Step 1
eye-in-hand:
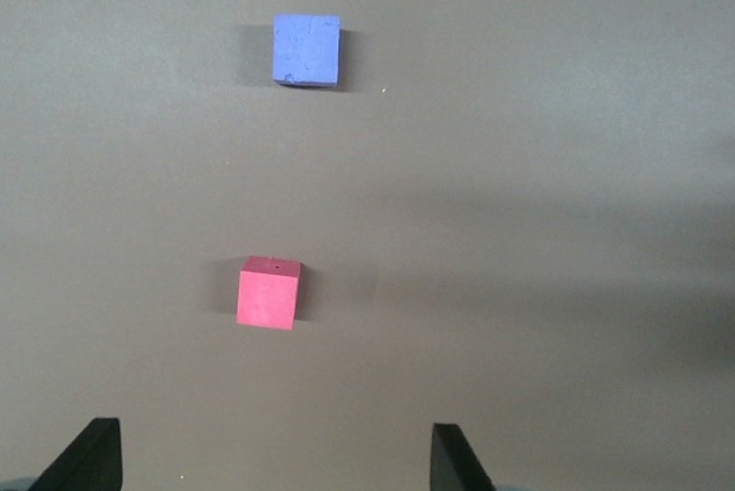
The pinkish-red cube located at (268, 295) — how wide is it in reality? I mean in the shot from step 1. 6.5 centimeters.
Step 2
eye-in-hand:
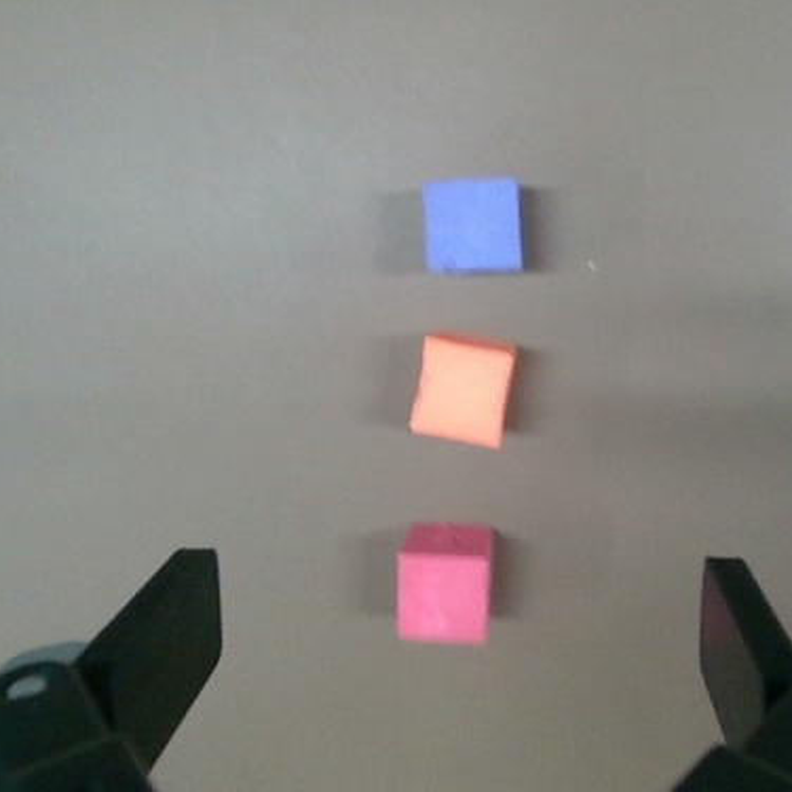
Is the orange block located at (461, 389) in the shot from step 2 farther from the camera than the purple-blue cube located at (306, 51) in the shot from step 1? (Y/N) Y.
